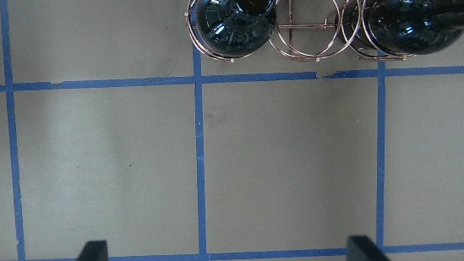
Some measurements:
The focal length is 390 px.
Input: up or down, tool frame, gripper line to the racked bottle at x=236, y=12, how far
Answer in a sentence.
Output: In the wrist camera image, the vertical offset of the racked bottle at x=236, y=12 from the gripper's pointing line is 0.109 meters up.
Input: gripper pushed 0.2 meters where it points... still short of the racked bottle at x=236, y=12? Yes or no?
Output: No.
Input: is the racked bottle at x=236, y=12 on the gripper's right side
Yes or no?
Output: Yes.
